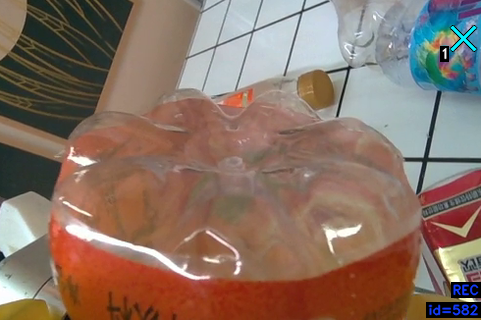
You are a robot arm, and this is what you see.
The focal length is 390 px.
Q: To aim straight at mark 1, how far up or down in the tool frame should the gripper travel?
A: up: 0.042 m
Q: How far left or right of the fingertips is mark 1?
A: right: 0.150 m
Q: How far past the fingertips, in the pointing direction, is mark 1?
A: 0.185 m
